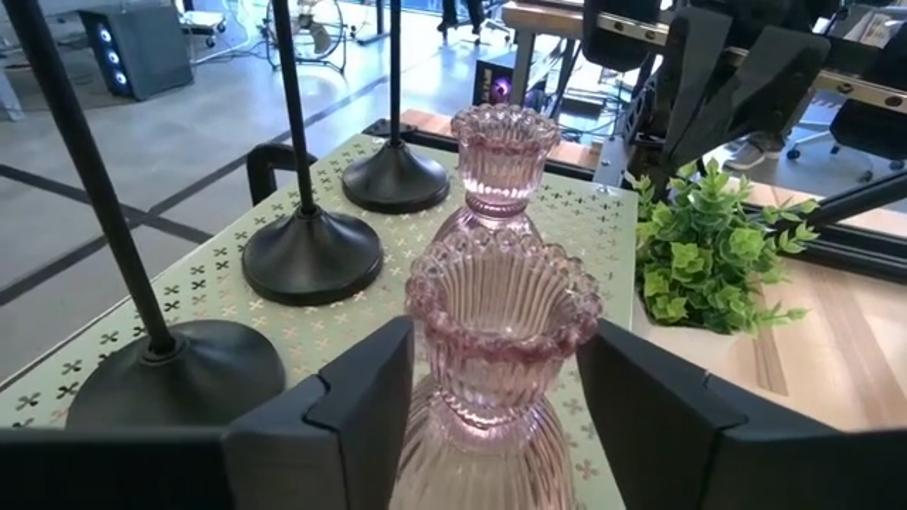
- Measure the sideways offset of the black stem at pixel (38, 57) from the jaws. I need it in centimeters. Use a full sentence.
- For the fingers to line up with the black stem at pixel (38, 57), the hand should shift 11cm left.
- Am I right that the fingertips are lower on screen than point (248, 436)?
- No.
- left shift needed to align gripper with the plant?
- no
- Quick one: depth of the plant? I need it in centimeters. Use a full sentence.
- The camera depth at the plant is 29cm.
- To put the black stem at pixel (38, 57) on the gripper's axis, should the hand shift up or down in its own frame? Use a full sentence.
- To aim directly at the black stem at pixel (38, 57), the end effector must shift, in its own frame, up.
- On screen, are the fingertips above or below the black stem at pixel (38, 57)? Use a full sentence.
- In the 2D image, the fingertips are below the black stem at pixel (38, 57).
